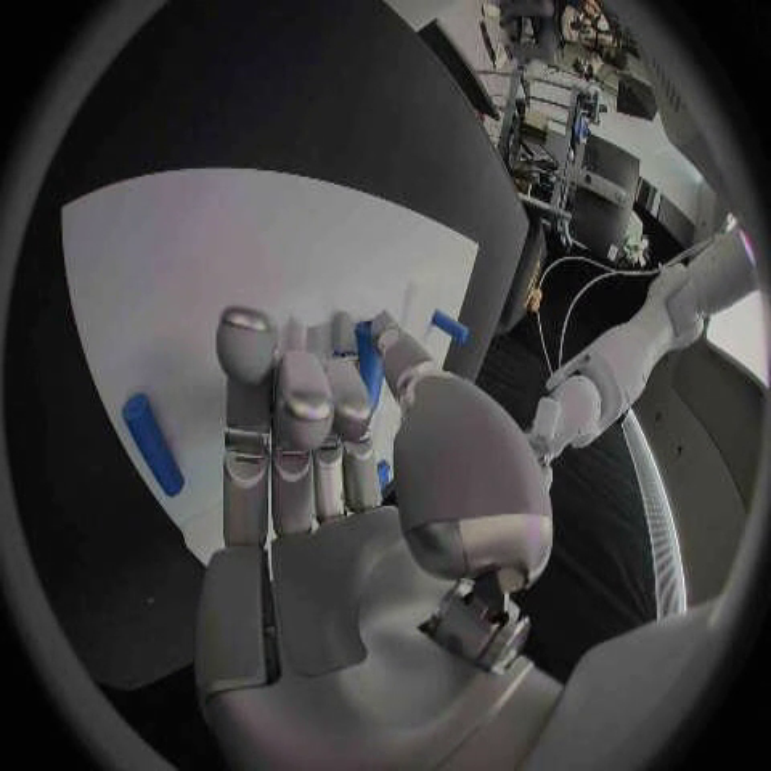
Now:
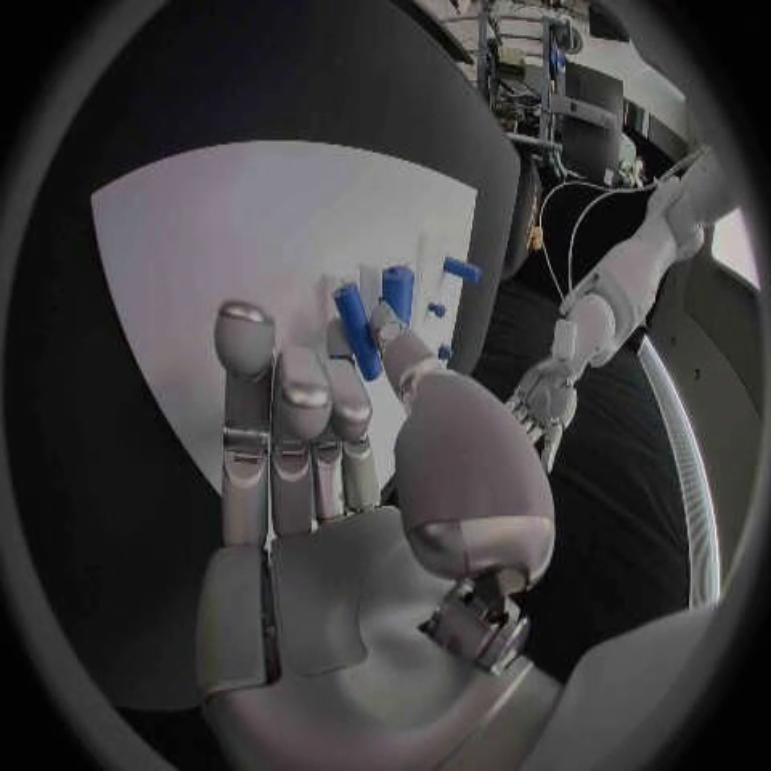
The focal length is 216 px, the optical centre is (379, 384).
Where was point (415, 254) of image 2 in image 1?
[401, 304]
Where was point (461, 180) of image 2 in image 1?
[464, 234]
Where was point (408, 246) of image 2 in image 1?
[395, 295]
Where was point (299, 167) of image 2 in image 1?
[287, 197]
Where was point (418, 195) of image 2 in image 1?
[414, 244]
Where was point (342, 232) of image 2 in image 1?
[326, 271]
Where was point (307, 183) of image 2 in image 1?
[294, 215]
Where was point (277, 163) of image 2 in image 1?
[264, 188]
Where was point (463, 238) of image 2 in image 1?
[457, 293]
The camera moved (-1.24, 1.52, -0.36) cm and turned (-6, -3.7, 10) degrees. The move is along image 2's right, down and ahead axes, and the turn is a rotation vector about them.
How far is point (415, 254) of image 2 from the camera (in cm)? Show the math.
Match in image 1: (401, 304)
Lens distortion: too large to triangulate
Depth ~ 19.6 cm
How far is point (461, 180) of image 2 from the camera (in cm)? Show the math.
Match in image 1: (464, 234)
Lens distortion: too large to triangulate
Depth ~ 22.2 cm
